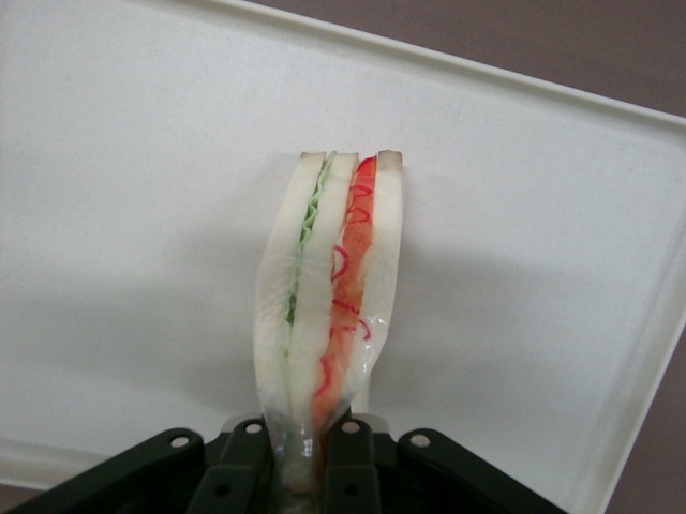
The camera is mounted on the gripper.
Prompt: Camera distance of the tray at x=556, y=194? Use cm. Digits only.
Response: 21.4

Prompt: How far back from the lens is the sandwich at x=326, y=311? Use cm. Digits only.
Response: 12.6

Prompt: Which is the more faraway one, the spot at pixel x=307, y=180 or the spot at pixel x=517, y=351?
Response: spot at pixel x=517, y=351

